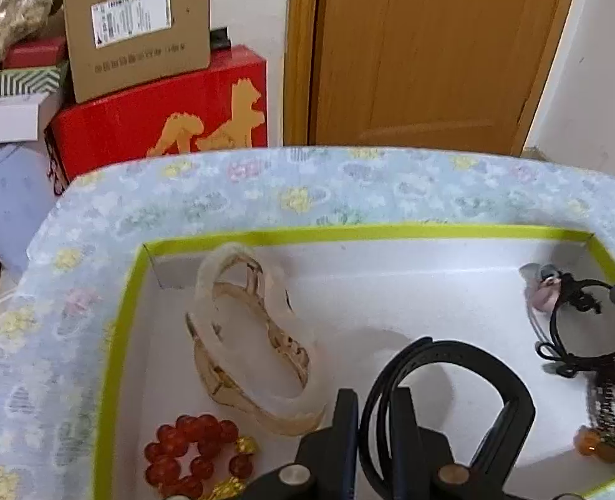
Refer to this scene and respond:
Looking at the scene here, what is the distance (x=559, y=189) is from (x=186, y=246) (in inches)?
12.81

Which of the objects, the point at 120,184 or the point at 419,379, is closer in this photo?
the point at 419,379

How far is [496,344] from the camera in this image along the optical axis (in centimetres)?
18.0

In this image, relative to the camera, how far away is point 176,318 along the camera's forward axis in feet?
0.645

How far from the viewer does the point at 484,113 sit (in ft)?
3.574

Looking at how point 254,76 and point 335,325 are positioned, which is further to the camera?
point 254,76

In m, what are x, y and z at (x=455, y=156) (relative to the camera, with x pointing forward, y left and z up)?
(0.329, -0.133, 0.089)

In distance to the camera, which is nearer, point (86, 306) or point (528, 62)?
point (86, 306)

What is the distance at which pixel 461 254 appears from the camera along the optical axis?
0.213 meters

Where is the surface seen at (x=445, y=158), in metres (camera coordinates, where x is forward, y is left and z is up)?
(0.326, -0.122, 0.086)

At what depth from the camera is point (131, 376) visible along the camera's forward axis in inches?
6.13

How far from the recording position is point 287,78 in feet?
2.721

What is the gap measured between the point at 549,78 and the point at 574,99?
0.116 metres

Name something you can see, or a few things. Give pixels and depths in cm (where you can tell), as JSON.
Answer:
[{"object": "floral-clothed tabletop", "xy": [315, 190], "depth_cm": 28.1}, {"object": "small pale charm", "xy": [542, 287], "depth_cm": 19.5}, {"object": "black band", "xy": [440, 371]}, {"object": "black cord ring", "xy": [589, 321]}]

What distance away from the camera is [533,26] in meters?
0.899

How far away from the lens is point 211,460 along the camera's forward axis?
13.4 centimetres

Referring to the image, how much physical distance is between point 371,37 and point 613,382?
2.849ft

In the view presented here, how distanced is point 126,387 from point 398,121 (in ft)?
3.279
